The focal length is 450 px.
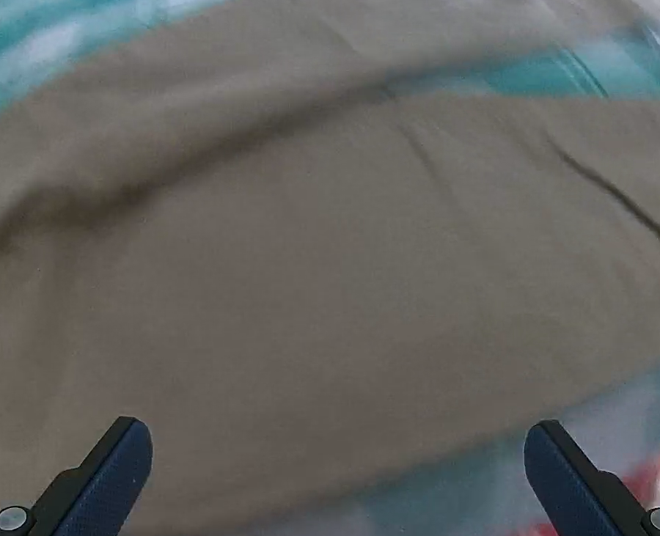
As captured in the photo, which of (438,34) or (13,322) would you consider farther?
(438,34)

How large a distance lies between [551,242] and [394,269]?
90mm

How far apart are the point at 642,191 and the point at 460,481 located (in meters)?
0.214

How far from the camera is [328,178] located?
0.894 ft

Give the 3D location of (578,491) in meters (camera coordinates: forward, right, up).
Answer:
(0.076, 0.052, -0.046)

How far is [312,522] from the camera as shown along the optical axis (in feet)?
0.589

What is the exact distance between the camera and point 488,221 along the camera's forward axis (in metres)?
0.246

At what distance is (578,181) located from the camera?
0.254 metres

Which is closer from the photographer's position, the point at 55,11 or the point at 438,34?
the point at 438,34

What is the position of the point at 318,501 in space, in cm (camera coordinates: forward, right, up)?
(17.6, -0.5, -10.0)

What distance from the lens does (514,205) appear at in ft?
0.818

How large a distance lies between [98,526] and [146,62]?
1.199 ft

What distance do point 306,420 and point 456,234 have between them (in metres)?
0.129

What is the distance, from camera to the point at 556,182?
0.841ft

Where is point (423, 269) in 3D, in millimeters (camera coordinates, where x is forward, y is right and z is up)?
(233, 49, -1)

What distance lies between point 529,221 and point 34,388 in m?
0.306

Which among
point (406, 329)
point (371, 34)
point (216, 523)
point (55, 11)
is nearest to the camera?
point (216, 523)

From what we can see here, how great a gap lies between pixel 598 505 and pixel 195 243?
240mm

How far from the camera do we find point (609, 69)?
0.317 m

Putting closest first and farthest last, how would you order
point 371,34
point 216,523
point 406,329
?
point 216,523 → point 406,329 → point 371,34

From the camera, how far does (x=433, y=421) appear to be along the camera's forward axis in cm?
18.6

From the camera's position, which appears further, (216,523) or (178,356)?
(178,356)

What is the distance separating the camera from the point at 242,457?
0.619 ft
